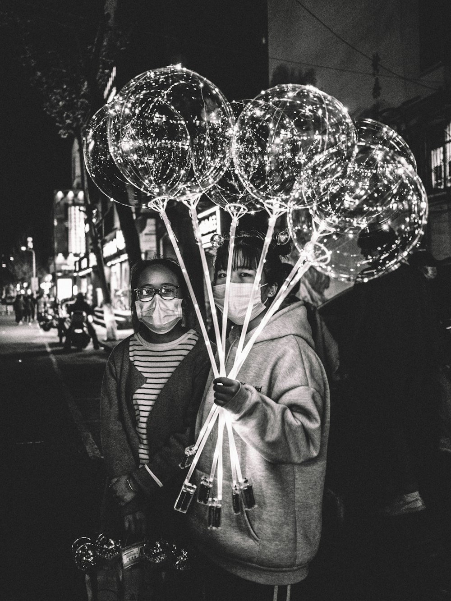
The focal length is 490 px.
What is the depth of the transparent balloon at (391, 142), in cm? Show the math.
Edge pixels: (354, 124), (413, 155)
Real size ≈ 32.0 cm
Size in pixels = √((413 - 354)² + (155 - 124)²) = 67 px
Depth = focal length × real size / size in pixels = 490 × 32.0 / 67 = 234.0 cm
